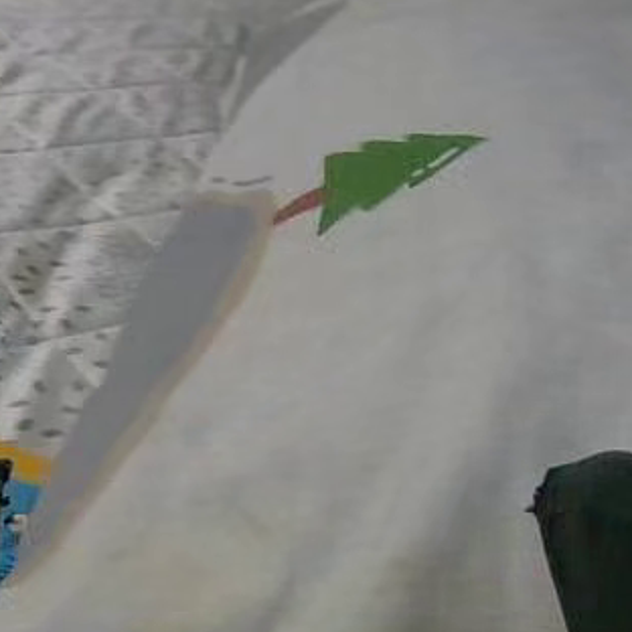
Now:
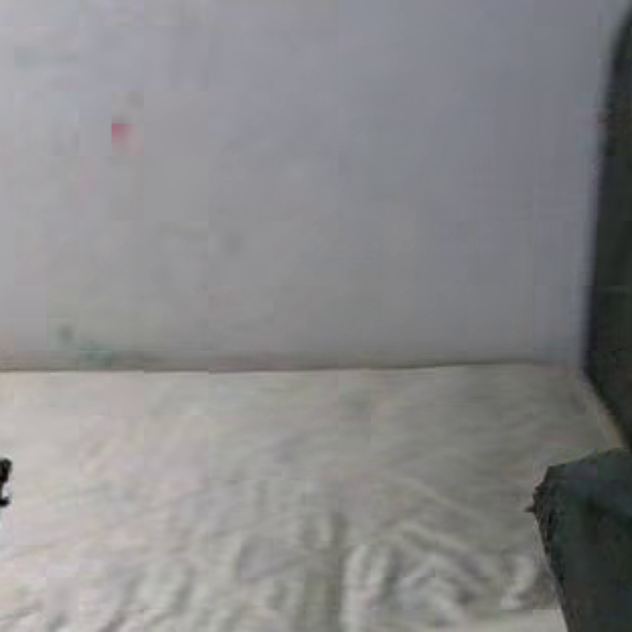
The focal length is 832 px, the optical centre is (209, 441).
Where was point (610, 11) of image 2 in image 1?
out of view
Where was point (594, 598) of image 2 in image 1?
on the gripper
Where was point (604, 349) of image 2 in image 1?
out of view
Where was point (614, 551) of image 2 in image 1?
on the gripper
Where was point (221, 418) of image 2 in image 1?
out of view
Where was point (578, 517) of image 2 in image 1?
on the gripper
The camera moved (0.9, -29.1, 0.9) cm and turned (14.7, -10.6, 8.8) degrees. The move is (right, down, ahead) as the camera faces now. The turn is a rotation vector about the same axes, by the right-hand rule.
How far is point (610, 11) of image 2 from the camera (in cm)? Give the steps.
Match in image 1: out of view, so can't triangulate
Estimated depth ≈ 101.4 cm
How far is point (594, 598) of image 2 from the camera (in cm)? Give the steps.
Match in image 1: it moves with the camera, so can't triangulate
Estimated depth ≈ 9.0 cm
